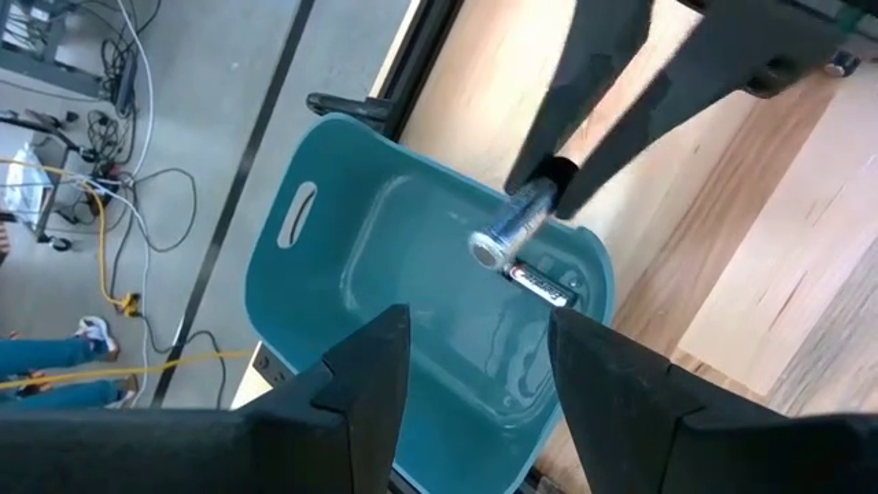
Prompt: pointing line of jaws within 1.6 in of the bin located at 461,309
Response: No.

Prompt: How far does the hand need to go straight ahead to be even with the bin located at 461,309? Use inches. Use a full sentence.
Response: For the fingertips to be even with the bin located at 461,309, the arm must advance 6.6 in.

